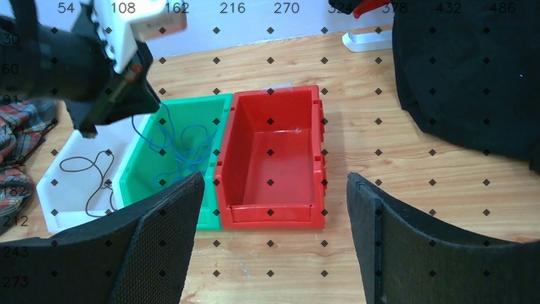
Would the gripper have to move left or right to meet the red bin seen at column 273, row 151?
left

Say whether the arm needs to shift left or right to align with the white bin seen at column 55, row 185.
left

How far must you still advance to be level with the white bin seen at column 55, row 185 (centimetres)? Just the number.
12

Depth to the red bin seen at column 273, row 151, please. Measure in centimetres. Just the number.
44

